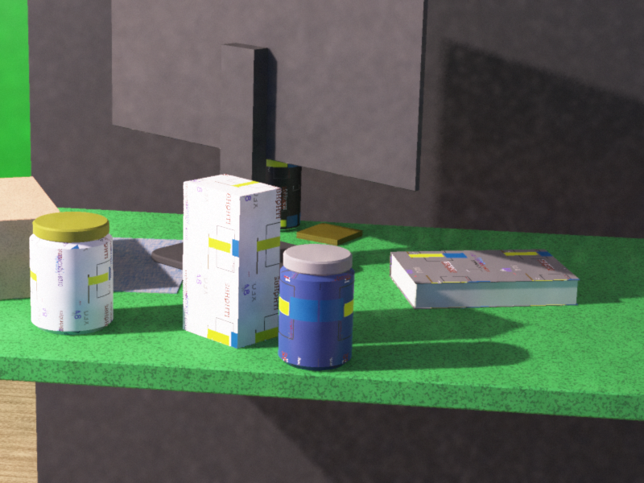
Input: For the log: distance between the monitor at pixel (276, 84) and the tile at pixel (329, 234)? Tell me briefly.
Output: Just about 0.29 m.
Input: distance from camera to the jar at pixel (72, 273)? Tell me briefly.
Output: Estimated at 1.66 m.
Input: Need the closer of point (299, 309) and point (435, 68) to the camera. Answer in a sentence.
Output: The nearer one is point (299, 309).
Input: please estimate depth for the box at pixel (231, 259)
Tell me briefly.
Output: Depth: 1.63 m.
